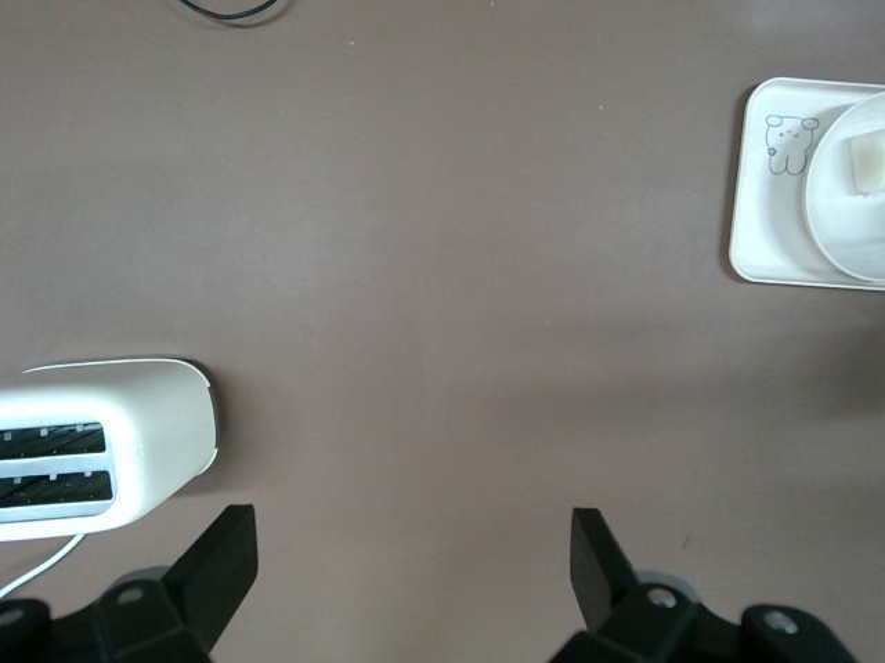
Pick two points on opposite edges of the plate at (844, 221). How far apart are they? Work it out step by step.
Actual span ≈ 17.3 cm
Edges: (844, 113), (844, 271)
Span in pixels = 271 − 113 = 158 px
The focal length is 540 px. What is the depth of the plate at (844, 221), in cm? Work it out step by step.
Depth = focal length × actual span / span in pixels = 540 × 17.3 / 158 = 59.1 cm
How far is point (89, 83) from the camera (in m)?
0.563
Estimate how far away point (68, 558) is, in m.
0.614
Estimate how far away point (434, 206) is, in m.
0.588
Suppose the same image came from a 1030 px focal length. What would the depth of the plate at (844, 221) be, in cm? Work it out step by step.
Depth = focal length × actual span / span in pixels = 1030 × 17.3 / 158 = 112.8 cm
